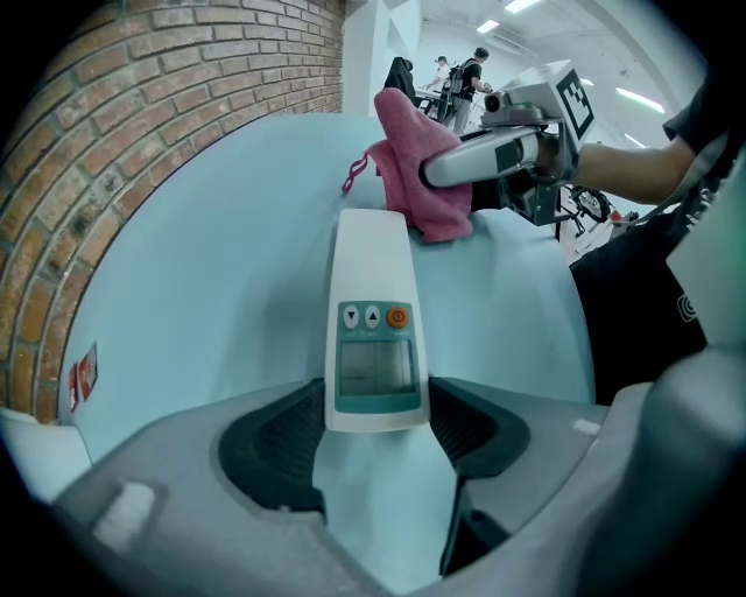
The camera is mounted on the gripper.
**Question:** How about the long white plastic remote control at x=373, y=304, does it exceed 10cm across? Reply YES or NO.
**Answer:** NO

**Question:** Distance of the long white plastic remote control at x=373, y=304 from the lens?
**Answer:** 100mm

